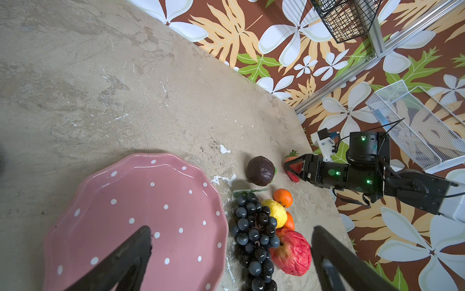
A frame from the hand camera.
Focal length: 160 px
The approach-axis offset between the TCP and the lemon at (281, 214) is 0.162 meters.
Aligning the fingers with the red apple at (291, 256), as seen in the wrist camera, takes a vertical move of 0.194 meters down.
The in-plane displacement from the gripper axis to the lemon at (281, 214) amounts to 0.098 meters to the right and 0.169 meters down.
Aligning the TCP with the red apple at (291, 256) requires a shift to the right.
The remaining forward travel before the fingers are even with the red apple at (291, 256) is 0.103 meters.
